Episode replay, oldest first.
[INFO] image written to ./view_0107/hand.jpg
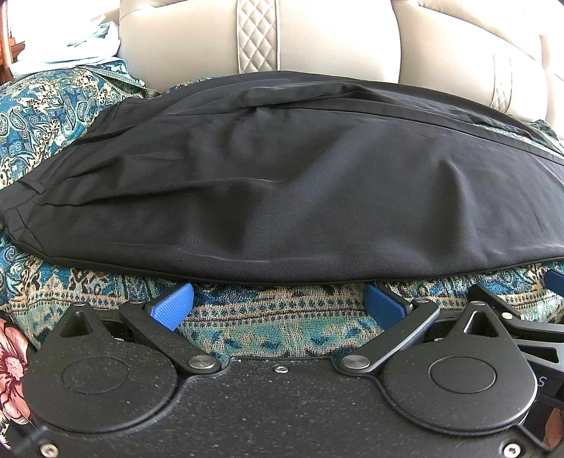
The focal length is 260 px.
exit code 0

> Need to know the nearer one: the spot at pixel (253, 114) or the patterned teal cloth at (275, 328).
The patterned teal cloth at (275, 328).
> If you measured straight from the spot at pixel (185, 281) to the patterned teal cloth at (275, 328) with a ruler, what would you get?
Around 6.2 centimetres.
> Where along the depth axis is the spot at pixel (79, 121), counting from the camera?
Around 33.8 centimetres.
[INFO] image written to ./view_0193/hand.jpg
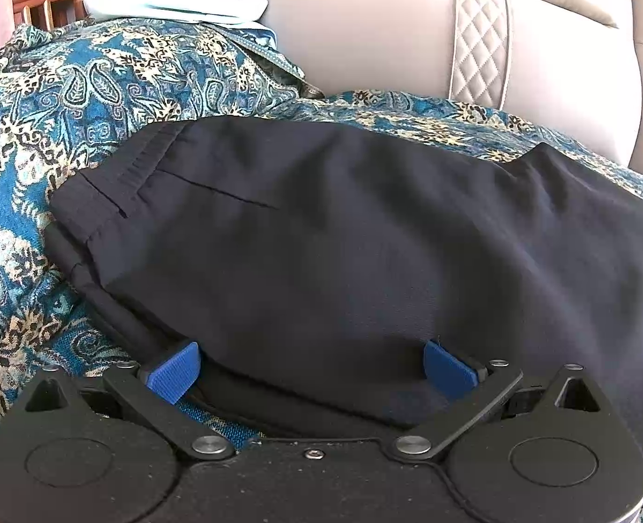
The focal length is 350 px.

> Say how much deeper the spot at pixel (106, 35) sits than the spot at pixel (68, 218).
Around 11.7 centimetres.
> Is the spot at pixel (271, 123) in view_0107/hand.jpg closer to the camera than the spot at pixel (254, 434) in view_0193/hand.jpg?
No.
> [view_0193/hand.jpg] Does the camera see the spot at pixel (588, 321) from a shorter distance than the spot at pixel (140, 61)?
Yes.
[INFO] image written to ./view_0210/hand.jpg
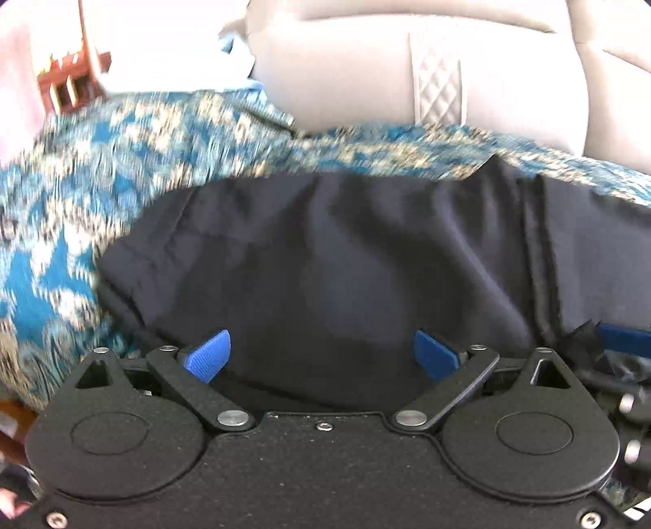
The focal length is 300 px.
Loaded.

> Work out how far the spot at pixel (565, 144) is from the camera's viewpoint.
Around 42.7 centimetres.
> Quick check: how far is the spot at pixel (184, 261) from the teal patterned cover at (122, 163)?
Around 16.2 centimetres.
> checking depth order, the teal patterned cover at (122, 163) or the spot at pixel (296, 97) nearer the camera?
The teal patterned cover at (122, 163).
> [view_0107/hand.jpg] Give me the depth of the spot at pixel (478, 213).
Around 17.5 centimetres.
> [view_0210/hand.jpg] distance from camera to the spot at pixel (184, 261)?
Around 23.8 centimetres.
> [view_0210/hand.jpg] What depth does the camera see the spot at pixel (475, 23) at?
Around 38.6 centimetres.
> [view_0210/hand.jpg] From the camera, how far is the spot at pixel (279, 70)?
Around 50.7 centimetres.
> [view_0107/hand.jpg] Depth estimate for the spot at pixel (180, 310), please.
Around 11.9 centimetres.
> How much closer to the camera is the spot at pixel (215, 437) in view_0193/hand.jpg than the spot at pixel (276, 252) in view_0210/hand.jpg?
17.1 centimetres.
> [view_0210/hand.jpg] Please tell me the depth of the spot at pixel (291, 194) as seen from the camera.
Around 26.7 centimetres.
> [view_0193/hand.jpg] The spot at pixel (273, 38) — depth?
Around 47.5 centimetres.
